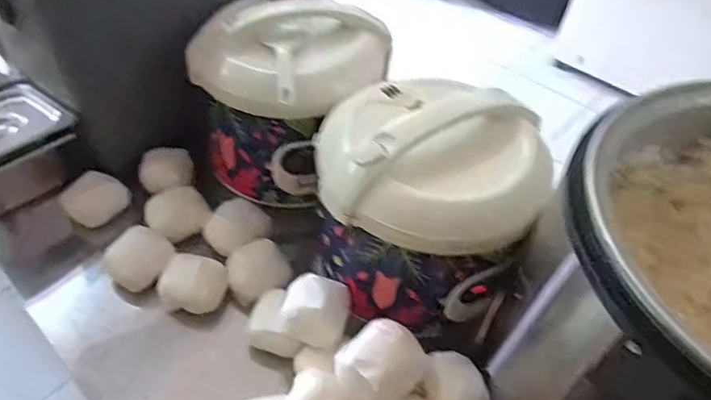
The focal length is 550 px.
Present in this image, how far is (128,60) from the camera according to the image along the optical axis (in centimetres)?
70.2

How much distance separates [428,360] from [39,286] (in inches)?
24.28

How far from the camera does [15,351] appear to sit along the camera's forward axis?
1.435 meters

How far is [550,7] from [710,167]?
7.400ft

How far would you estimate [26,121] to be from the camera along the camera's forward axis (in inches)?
28.44

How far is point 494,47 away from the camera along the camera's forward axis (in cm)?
272.6

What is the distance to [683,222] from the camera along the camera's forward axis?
54.4 cm

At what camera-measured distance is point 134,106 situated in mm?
755

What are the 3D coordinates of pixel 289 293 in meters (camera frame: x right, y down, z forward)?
(-0.077, 0.107, 0.627)

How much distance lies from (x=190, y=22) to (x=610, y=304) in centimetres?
62.6

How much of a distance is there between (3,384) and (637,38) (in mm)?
2516

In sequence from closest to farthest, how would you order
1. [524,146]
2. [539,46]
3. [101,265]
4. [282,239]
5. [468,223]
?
[468,223] → [524,146] → [101,265] → [282,239] → [539,46]

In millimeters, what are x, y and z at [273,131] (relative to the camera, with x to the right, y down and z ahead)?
(-103, -85, 681)

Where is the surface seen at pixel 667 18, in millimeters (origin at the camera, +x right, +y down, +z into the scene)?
(1178, -691, 2197)

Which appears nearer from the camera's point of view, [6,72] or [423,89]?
[423,89]

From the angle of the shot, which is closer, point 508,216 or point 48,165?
point 508,216

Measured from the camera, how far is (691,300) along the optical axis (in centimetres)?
53.3

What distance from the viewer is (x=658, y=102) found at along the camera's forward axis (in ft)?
1.592

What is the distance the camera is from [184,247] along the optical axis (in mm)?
731

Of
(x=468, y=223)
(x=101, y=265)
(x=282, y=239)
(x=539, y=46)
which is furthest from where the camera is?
(x=539, y=46)

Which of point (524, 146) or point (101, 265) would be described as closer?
point (524, 146)

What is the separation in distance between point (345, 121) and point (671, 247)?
1.126ft

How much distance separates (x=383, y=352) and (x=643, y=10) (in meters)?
2.220
